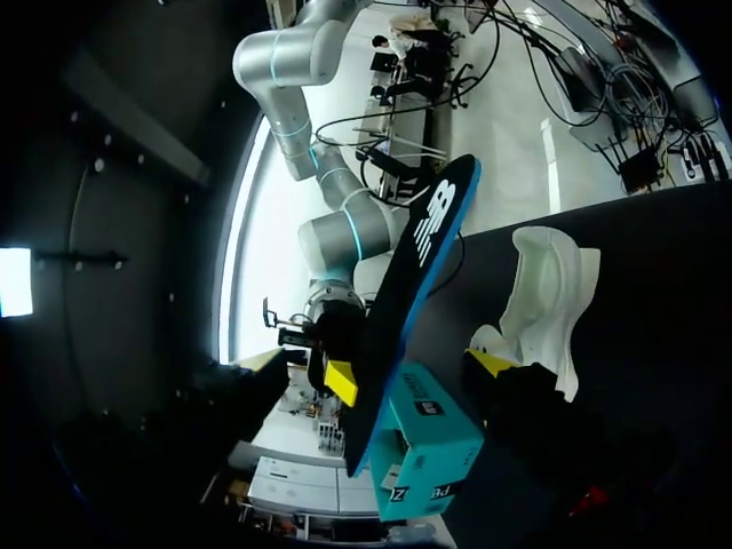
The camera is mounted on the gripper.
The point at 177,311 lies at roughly 2.5 meters from the camera.
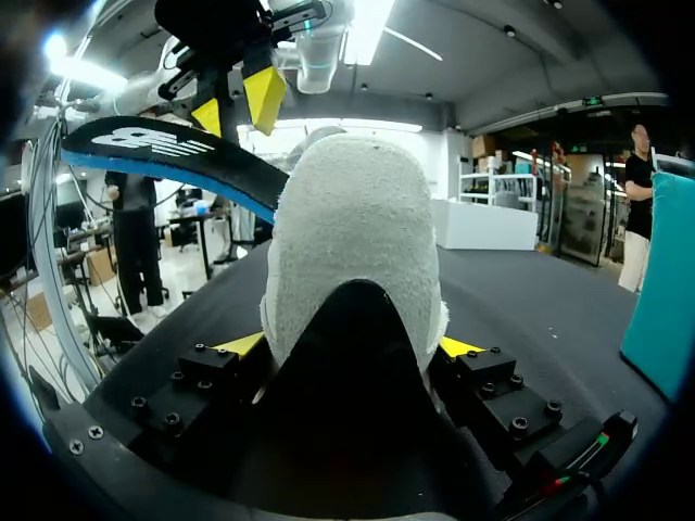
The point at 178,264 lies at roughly 2.7 meters from the camera.
